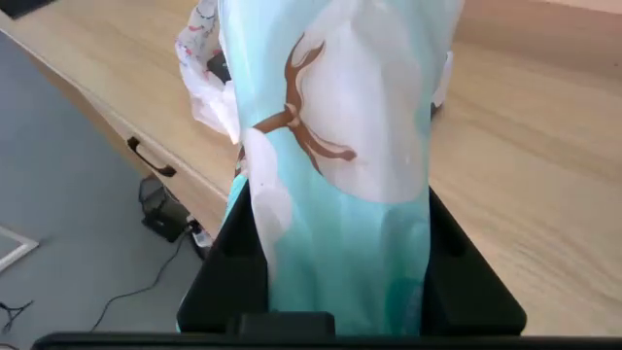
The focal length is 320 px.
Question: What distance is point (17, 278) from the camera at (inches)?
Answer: It's 55.0in away.

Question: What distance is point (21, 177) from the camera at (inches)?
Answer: It's 69.0in away.

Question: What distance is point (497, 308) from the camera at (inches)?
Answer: It's 2.7in away.

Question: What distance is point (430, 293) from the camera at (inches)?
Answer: It's 3.0in away.

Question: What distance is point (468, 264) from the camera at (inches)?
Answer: It's 3.1in away.

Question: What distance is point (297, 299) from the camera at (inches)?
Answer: It's 3.1in away.

